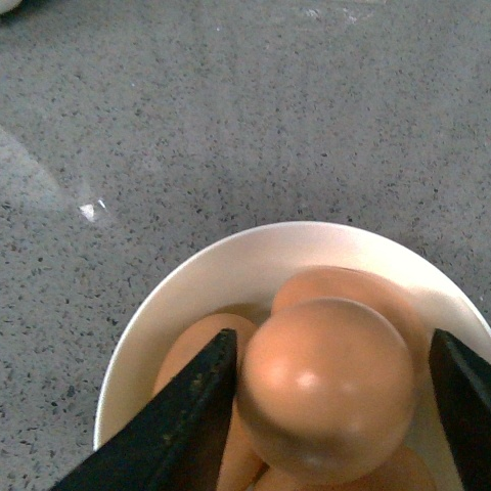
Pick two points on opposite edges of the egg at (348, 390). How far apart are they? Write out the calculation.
Physical span ≈ 4.0 cm
Edge pixels: (238, 390), (414, 390)
Span in pixels = 414 - 238 = 176 px
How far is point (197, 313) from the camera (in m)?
0.133
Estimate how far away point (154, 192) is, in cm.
20.2
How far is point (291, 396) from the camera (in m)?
0.084
